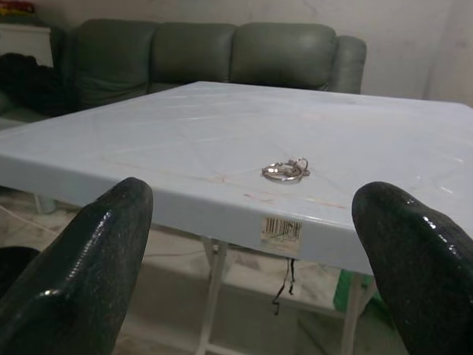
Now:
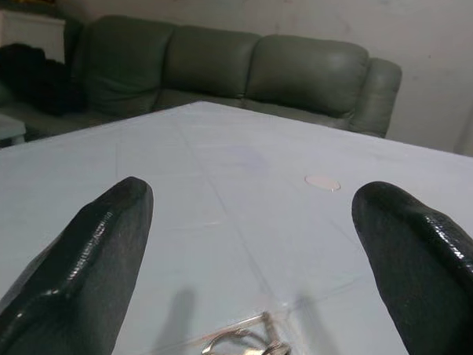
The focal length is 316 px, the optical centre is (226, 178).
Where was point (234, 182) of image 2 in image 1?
[247, 118]
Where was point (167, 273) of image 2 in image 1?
[226, 150]
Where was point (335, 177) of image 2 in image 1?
[319, 114]
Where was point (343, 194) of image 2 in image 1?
[327, 120]
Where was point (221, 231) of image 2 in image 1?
[250, 136]
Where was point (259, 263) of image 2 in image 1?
[279, 146]
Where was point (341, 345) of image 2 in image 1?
[336, 165]
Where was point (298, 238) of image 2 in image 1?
[301, 137]
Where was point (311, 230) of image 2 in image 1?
[309, 134]
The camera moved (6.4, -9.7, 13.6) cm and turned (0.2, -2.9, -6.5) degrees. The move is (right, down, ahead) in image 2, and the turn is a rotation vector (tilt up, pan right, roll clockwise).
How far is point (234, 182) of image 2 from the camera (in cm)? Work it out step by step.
Same point in image 1: (247, 118)
Lens distortion: small
With the camera's turn undone = (247, 118) rotated by (-0.2, 2.9, 6.5) degrees = (270, 123)
Shift in y = 123 - 182 = -59 px
Pixels from centre = 123 - 178 = -55 px
Depth = (focal length × move down - pixels from centre × move ahead) / shift = (316 × (-9.7) - (-55) × 13.6) / (-59) = (-3065.2 - (-748)) / (-59) = -2317.2 / (-59) = 39.3 cm
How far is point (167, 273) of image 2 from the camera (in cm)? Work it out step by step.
Same point in image 1: (226, 150)
Lens distortion: small
With the camera's turn undone = (226, 150) rotated by (-0.2, 2.9, 6.5) degrees = (245, 152)
Shift in y = 152 - 273 = -121 px
Pixels from centre = 152 - 178 = -26 px
Depth = (focal length × move down - pixels from centre × move ahead) / shift = (316 × (-9.7) - (-26) × 13.6) / (-121) = (-3065.2 - (-353.6)) / (-121) = -2711.6 / (-121) = 22.4 cm
